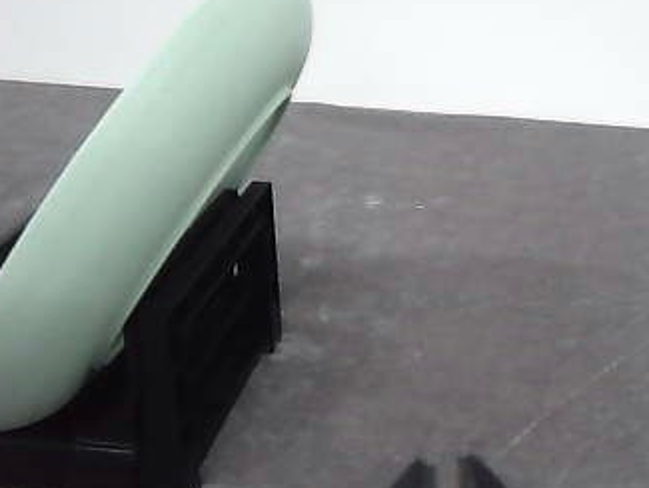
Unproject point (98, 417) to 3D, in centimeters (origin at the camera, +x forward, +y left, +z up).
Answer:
(32.7, 7.8, -6.0)

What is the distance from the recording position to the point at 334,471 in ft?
1.10

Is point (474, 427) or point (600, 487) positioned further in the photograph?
point (474, 427)

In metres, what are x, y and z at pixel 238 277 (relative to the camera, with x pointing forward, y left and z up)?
(0.359, 0.033, -0.013)

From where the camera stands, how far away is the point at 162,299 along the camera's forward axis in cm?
28.9

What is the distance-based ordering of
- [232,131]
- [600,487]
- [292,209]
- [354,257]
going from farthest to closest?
[292,209] → [354,257] → [600,487] → [232,131]

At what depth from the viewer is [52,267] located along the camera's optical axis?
246 millimetres

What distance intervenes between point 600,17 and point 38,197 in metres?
0.41

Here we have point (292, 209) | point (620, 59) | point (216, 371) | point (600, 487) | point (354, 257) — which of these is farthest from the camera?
point (620, 59)

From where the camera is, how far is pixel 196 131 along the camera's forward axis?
0.836 feet

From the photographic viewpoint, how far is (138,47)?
30.23 inches

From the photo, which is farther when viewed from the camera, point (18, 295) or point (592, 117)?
point (592, 117)

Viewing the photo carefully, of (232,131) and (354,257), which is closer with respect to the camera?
(232,131)

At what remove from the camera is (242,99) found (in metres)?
0.27

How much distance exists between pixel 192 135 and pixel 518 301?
241 millimetres

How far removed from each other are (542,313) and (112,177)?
10.06 inches

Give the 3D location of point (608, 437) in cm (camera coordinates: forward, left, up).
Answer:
(34.6, -11.2, -7.7)

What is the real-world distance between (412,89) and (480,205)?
199 millimetres

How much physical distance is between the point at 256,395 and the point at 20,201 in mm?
258

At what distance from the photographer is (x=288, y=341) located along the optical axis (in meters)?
0.42

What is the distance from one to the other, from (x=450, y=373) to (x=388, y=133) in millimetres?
321

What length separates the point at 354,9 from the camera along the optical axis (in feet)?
2.33

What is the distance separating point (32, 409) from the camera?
289 millimetres
